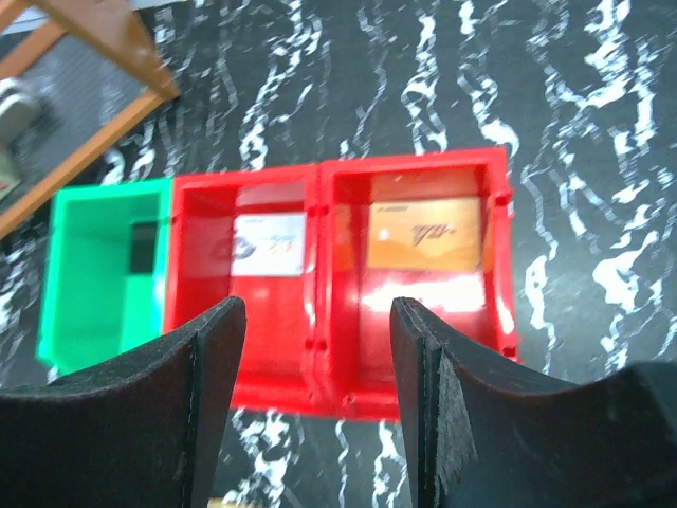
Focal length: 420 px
Is the fingertip distance to the gold VIP credit card located at x=415, y=235 shorter than 40 centimetres?
yep
How far laterally do the gripper fingers have to travel to be aligned with the green bin located at x=107, y=259?
left 20.7 centimetres
Distance from the jaw tips to the green bin located at x=107, y=259 along the approach axis?
~16.7 centimetres
